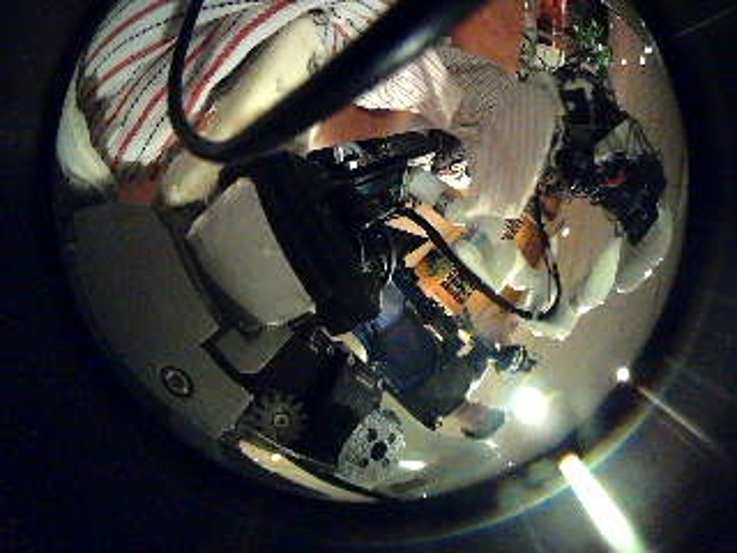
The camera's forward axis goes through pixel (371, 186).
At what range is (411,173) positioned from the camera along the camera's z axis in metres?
0.54

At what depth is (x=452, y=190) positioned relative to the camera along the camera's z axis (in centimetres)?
48.0

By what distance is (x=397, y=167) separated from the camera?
49.7cm

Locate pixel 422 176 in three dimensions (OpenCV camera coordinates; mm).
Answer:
(159, -32, 528)

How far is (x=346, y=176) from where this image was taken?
1.414 ft

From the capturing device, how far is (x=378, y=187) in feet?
1.63

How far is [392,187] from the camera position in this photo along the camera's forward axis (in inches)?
21.18

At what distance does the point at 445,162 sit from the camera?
93.8 cm

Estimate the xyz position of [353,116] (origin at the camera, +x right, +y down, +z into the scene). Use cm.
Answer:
(-2.8, -11.3, 26.8)

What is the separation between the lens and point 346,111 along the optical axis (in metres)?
0.26

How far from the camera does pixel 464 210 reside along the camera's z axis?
0.43m
